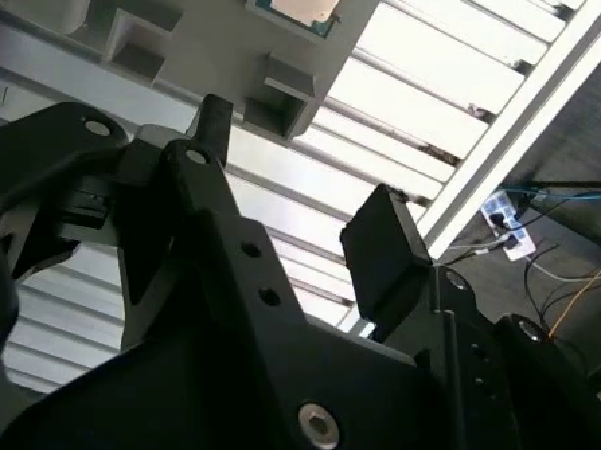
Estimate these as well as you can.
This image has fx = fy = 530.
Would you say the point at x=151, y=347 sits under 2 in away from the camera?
No.
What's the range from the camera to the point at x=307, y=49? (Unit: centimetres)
33.9 cm.
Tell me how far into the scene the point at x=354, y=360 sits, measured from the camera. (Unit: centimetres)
8.5 cm.
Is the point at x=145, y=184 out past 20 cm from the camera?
No.
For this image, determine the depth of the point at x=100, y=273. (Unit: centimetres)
45.5 cm.
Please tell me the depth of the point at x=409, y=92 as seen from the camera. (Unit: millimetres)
364 mm.
